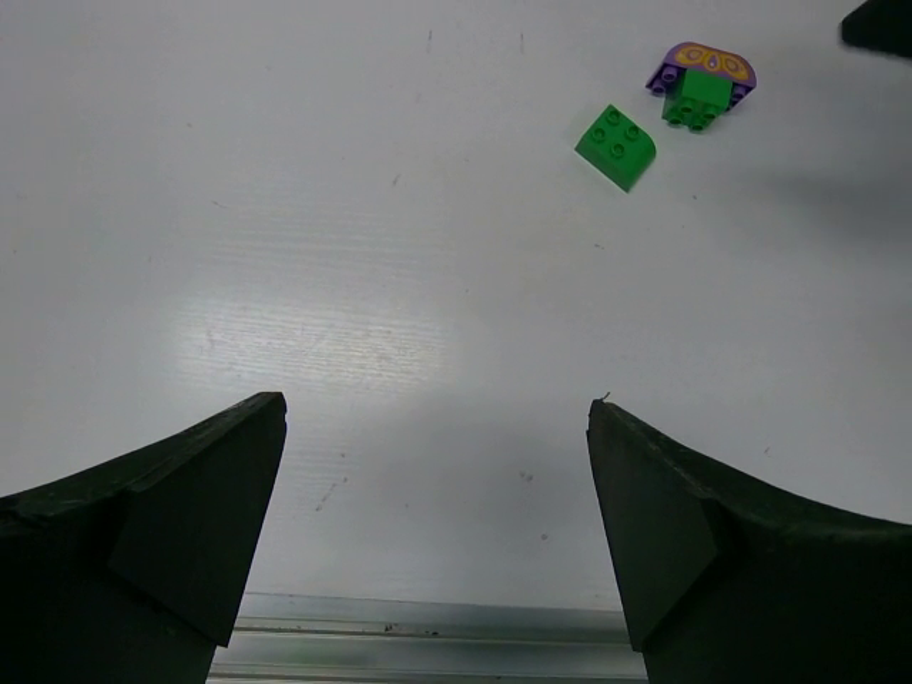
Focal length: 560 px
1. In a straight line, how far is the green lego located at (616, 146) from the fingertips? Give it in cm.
About 28.2 cm.
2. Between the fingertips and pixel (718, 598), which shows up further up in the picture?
In the picture, the fingertips appear further up.
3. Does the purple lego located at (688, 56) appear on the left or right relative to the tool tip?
Going by the photo, right.
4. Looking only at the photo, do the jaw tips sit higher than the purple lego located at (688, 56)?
No.
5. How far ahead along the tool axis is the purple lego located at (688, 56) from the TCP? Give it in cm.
Roughly 29.2 cm ahead of the tips.
